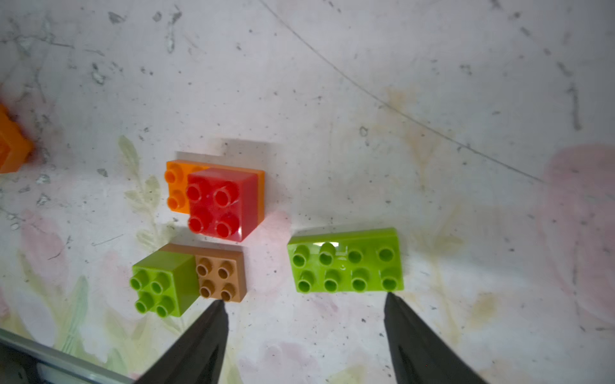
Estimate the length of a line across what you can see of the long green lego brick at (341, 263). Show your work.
Actual size ≈ 6.2 cm
Endpoints: (291, 268), (400, 258)
Size in pixels = √((400 − 291)² + (268 − 258)²) = 109 px
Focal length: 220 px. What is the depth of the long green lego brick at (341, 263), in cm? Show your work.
Distance = focal length × actual size ÷ size in pixels = 220 × 6.2 ÷ 109 = 12.5 cm
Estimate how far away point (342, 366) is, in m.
0.154
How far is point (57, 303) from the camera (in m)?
0.218
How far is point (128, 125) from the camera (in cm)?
14.9
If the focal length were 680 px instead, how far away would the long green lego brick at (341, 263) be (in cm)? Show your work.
Distance = focal length × actual size ÷ size in pixels = 680 × 6.2 ÷ 109 = 38.7 cm
